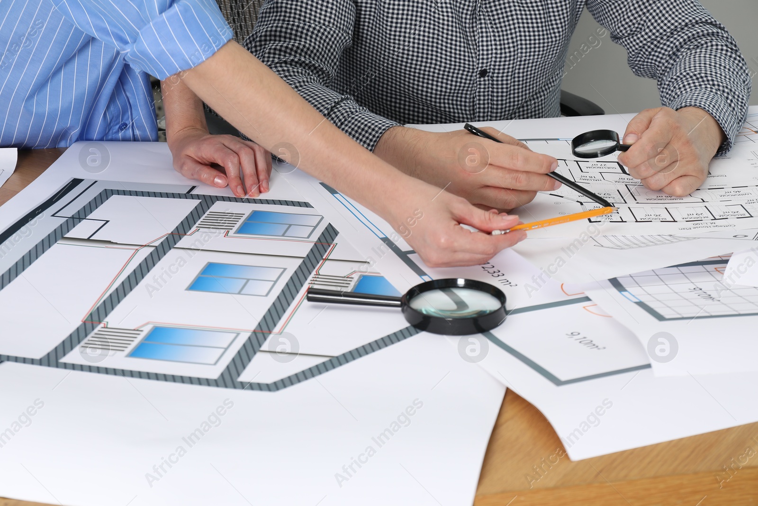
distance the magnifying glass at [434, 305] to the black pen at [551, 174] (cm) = 24.8
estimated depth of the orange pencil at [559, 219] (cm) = 87.5
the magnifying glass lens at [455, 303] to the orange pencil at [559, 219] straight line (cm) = 17.1
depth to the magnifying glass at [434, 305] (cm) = 76.7
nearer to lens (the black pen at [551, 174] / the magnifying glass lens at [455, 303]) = magnifying glass lens
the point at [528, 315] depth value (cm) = 76.2
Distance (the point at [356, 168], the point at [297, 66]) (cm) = 37.7
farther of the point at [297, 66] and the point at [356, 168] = point at [297, 66]
